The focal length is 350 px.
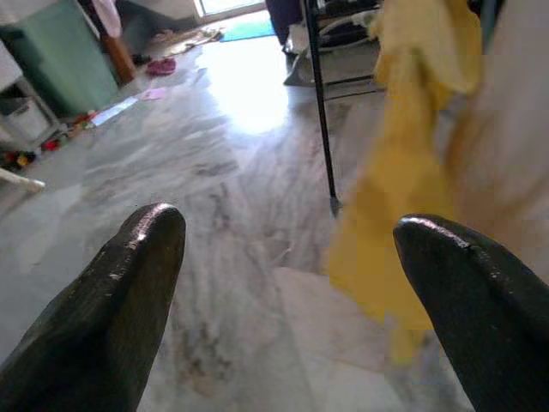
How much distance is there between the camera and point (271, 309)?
36.44 inches

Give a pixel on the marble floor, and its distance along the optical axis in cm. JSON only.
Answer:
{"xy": [241, 172], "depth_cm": 133.4}

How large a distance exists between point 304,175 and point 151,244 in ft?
3.932

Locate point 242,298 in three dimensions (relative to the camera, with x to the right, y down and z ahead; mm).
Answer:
(-98, 251, 963)

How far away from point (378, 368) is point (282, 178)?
2.293 ft

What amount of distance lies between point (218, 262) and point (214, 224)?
0.529 ft

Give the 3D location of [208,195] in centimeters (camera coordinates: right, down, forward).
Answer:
(-25.3, -4.2, 128.2)

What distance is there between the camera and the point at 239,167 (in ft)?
4.468

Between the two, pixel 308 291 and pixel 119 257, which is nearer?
pixel 119 257

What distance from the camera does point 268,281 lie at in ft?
3.219

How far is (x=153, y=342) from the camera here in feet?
0.255

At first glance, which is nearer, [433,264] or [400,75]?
[433,264]

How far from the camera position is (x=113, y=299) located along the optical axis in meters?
0.061

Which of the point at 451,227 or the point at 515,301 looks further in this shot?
the point at 451,227

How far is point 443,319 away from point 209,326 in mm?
917

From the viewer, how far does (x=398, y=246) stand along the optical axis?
4.10 inches

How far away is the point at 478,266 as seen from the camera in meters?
0.070

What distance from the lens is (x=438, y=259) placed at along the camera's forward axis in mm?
82
